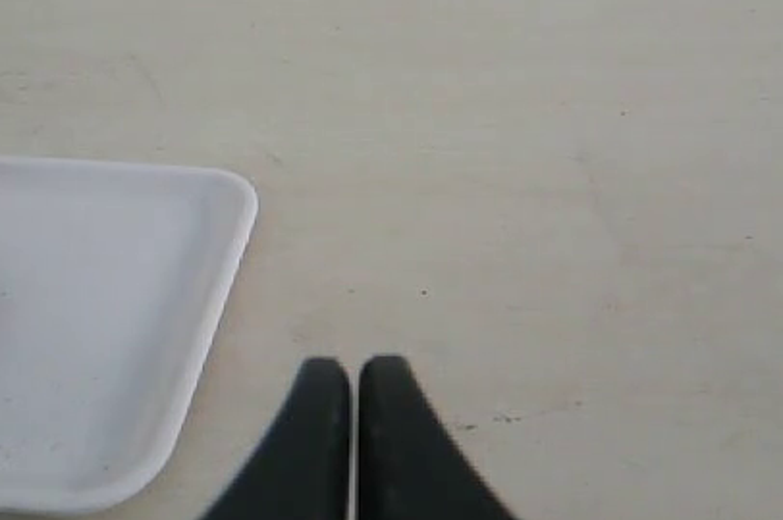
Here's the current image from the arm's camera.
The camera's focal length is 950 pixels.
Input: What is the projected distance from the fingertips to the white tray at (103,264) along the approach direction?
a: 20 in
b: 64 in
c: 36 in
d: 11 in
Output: d
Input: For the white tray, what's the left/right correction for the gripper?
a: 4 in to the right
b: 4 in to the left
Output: b
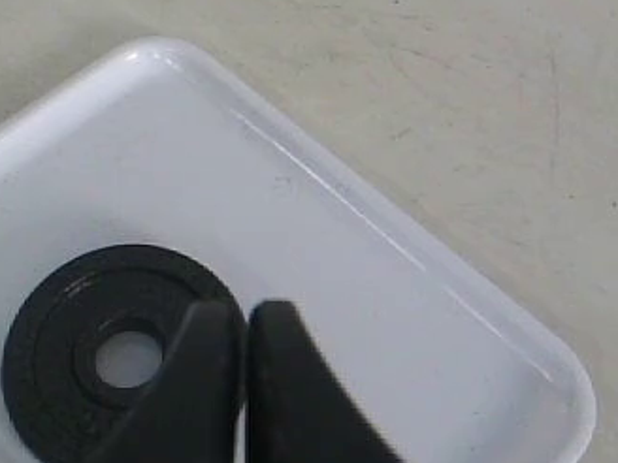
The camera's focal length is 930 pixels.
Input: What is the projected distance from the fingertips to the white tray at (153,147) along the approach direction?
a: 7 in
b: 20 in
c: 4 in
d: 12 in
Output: d
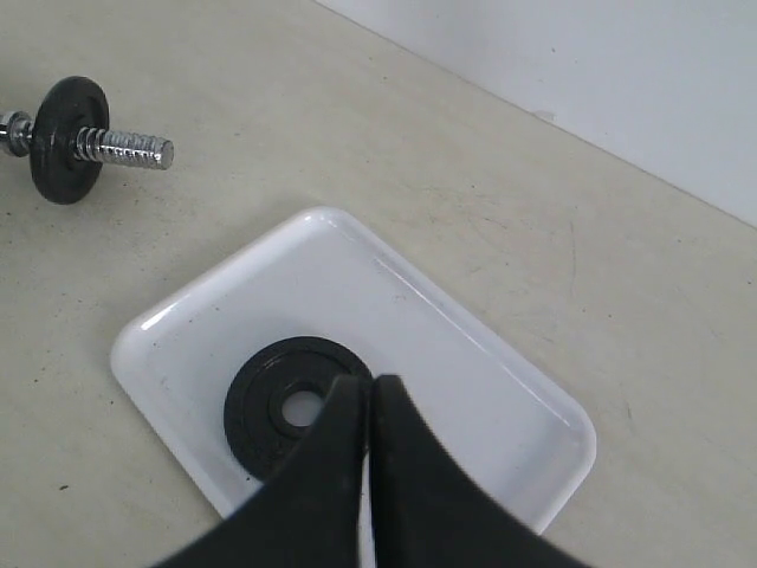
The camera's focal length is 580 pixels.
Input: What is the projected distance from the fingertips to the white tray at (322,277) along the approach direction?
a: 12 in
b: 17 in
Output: a
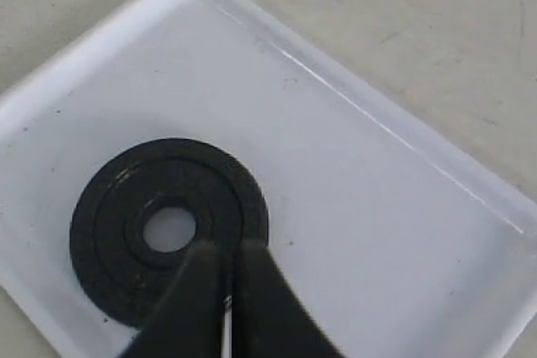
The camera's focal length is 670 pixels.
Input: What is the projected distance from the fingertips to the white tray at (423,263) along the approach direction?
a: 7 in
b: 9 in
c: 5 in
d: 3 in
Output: a
